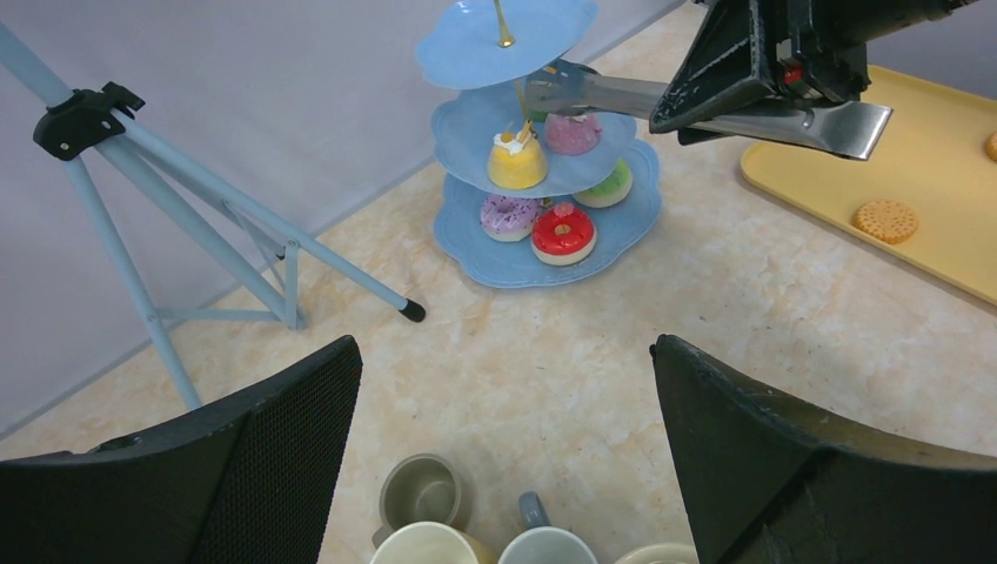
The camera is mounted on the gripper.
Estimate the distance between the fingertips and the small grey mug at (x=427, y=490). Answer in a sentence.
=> Distance from the claw tips to the small grey mug at (x=427, y=490) is estimated at 0.332 m.
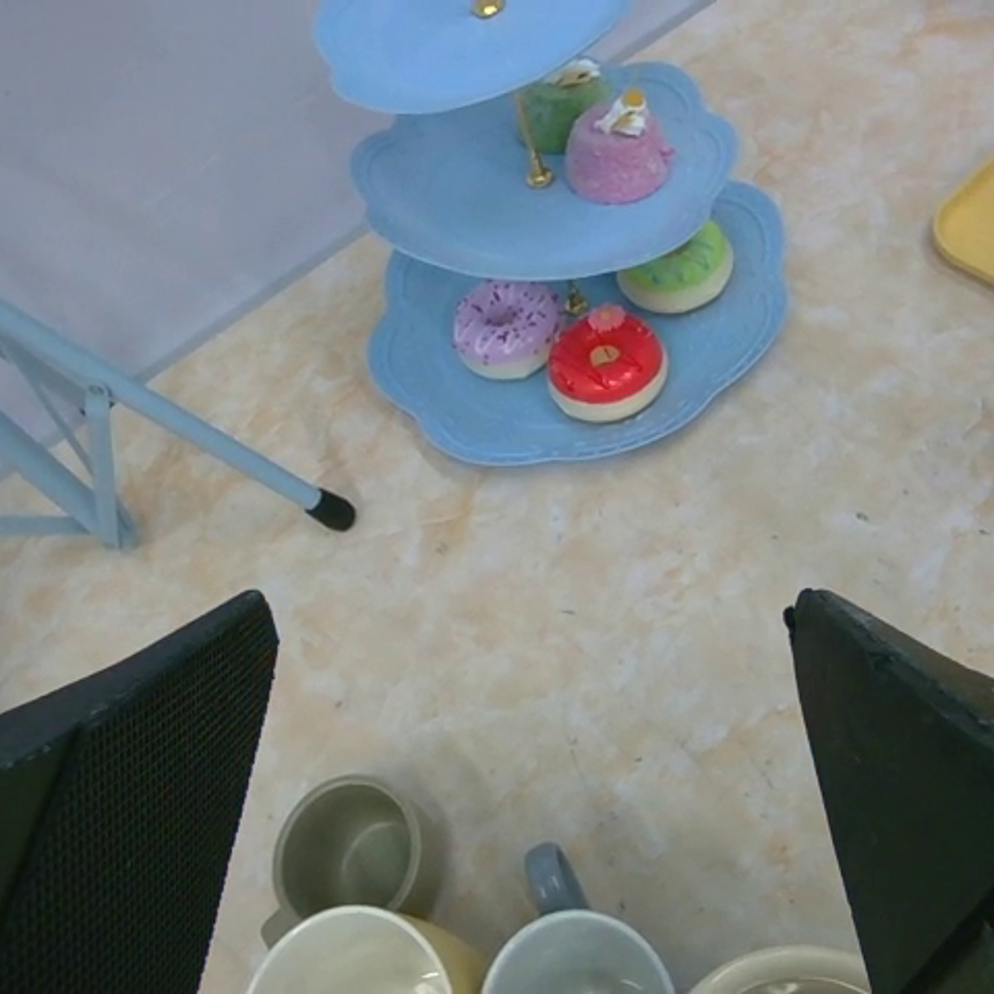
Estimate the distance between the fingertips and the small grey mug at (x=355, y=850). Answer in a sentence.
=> Distance from the claw tips to the small grey mug at (x=355, y=850) is estimated at 0.316 m.
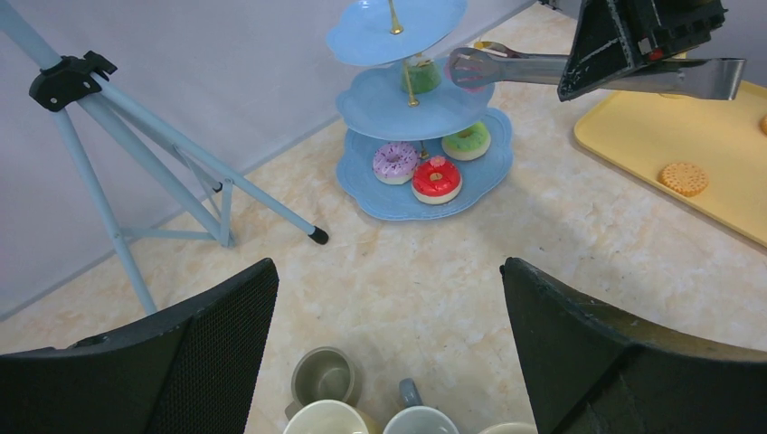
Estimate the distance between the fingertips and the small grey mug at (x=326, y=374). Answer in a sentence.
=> Distance from the claw tips to the small grey mug at (x=326, y=374) is estimated at 0.332 m.
